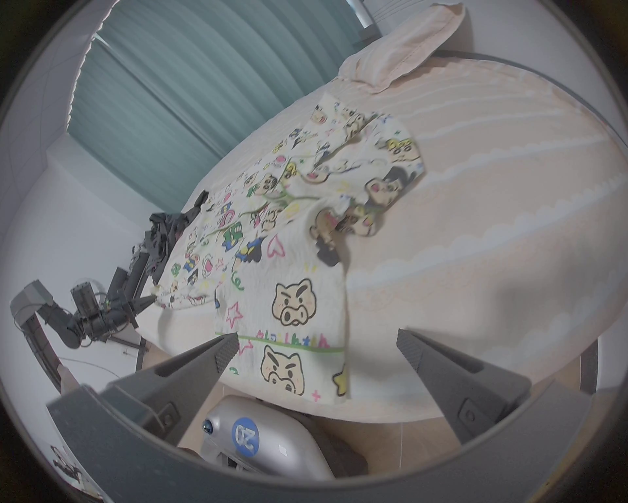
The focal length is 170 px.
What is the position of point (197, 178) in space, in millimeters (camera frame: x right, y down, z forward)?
(-1424, -889, 1716)

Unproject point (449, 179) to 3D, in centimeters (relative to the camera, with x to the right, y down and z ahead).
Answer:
(12.4, -6.6, 12.2)

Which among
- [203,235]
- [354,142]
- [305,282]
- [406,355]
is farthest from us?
[203,235]

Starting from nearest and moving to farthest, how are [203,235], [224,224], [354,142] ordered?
1. [354,142]
2. [224,224]
3. [203,235]

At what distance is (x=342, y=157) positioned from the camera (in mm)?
214

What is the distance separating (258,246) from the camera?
17.3 cm

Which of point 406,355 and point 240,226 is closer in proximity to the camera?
point 406,355

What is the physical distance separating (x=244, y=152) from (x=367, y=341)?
923 millimetres

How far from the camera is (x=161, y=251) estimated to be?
59.2cm

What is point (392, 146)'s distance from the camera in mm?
156

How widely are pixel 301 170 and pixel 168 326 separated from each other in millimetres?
431

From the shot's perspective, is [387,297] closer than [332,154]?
Yes

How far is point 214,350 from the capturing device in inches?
2.58

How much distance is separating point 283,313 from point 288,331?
16 millimetres

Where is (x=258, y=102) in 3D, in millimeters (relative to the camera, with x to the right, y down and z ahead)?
(-477, -1290, 1125)

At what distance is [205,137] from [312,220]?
196.1 cm

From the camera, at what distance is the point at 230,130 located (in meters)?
1.311

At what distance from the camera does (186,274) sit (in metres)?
0.330

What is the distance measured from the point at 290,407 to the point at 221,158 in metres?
2.065

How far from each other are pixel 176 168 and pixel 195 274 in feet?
7.085

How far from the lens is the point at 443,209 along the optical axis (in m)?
0.114

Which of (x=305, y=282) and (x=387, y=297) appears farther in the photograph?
(x=305, y=282)

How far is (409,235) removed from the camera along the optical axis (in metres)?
0.121
